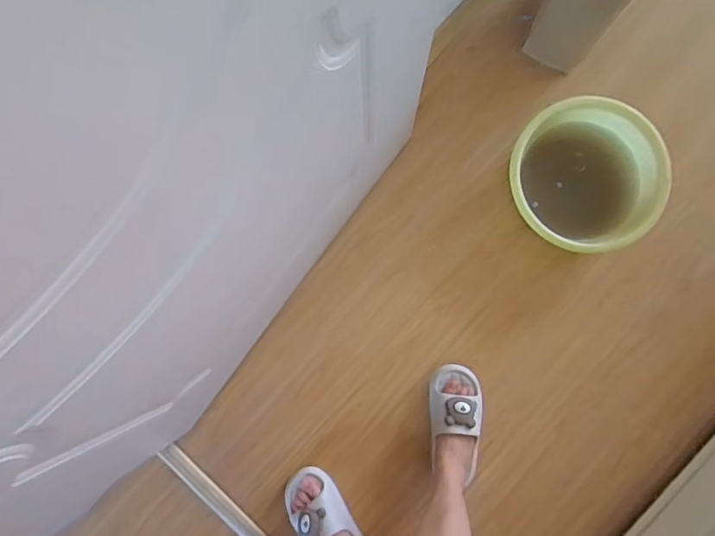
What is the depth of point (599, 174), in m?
1.018
